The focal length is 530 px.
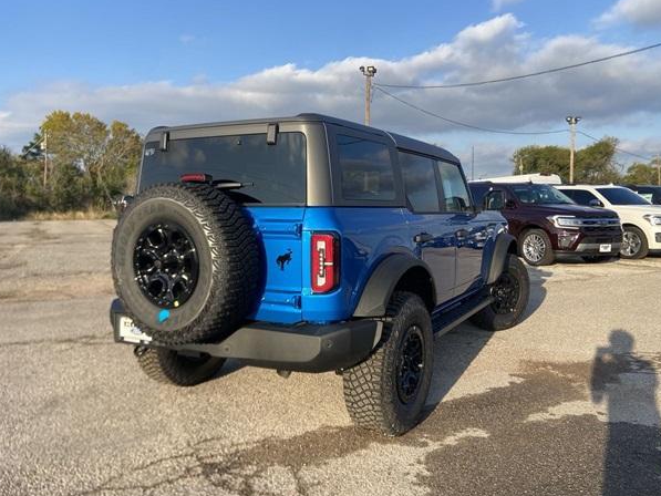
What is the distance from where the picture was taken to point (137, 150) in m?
52.6

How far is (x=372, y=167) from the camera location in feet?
11.9

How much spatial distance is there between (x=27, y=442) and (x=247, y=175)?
83.1 inches

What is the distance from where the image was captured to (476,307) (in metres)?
5.03

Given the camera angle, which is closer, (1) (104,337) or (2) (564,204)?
(1) (104,337)

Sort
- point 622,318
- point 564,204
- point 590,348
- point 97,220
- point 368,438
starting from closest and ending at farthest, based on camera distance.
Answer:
point 368,438 < point 590,348 < point 622,318 < point 564,204 < point 97,220

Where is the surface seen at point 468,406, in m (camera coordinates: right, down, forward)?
(0.99, 1.14, 3.82)

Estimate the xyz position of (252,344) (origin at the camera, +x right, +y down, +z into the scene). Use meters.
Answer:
(-0.44, 0.54, 3.00)

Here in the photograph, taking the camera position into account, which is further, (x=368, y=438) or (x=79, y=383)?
(x=79, y=383)

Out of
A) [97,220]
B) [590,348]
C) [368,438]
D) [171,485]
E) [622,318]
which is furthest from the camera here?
[97,220]

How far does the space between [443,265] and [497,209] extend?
181 centimetres

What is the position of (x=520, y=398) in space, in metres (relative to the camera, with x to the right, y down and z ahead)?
(1.44, 1.13, 4.00)

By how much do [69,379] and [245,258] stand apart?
8.06ft

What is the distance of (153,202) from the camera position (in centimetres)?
301

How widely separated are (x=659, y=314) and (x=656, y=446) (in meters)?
4.21

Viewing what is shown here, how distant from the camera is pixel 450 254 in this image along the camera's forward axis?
4528 mm

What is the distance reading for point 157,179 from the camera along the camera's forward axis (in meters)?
3.84

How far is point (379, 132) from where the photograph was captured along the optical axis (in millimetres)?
3864

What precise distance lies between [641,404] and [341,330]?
246cm

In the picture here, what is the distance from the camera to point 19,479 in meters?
2.84

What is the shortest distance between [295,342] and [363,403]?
0.63 metres

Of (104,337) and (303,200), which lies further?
(104,337)

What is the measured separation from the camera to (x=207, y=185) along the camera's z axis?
10.1ft
